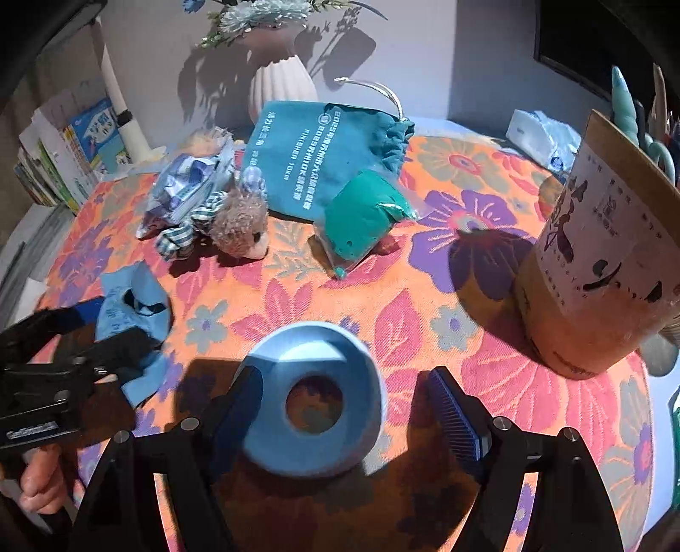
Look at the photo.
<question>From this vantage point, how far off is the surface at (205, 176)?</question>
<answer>Approximately 15.8 cm.</answer>
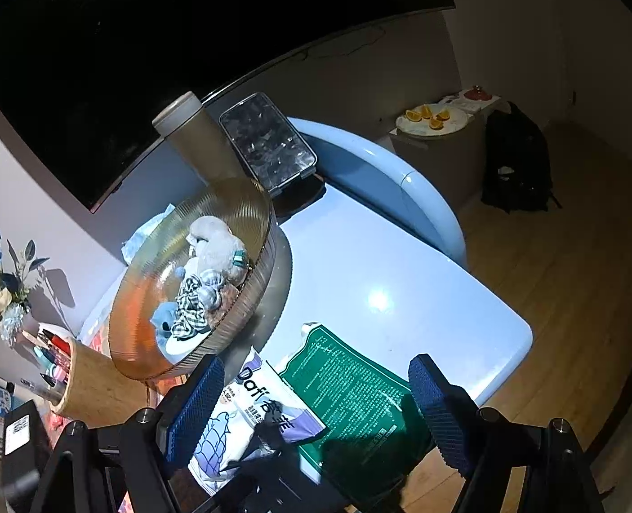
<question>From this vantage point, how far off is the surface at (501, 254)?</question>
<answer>Approximately 97.3 cm.</answer>
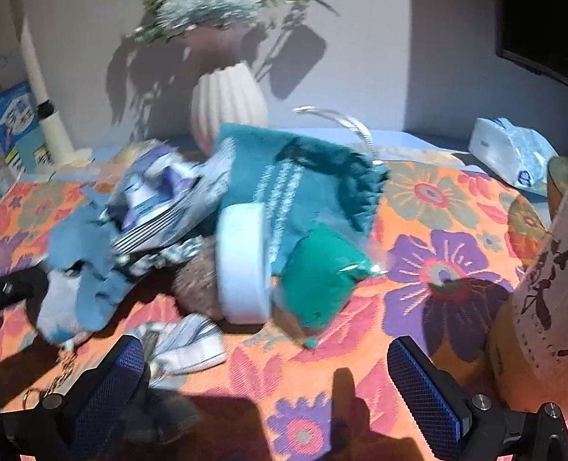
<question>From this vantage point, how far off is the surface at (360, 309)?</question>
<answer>Approximately 17.3 cm.</answer>
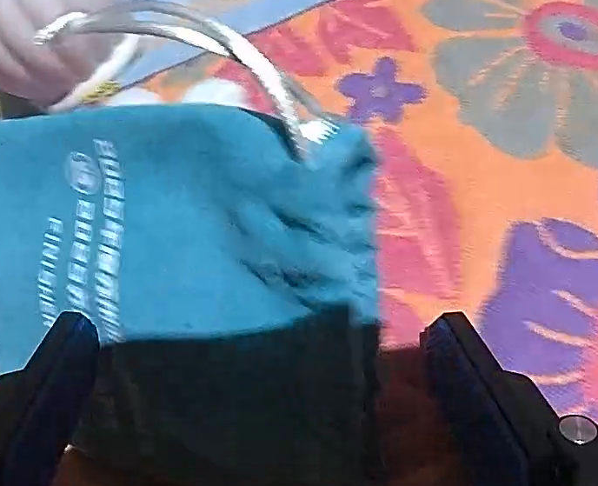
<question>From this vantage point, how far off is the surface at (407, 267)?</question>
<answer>Approximately 14.0 cm.</answer>
